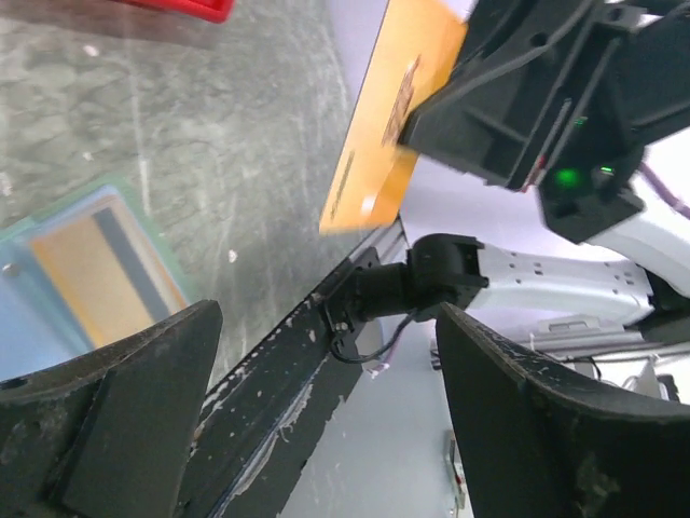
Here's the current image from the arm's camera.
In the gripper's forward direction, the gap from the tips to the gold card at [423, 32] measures 2.8 inches.
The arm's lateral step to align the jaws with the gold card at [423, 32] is 1.0 inches to the right.
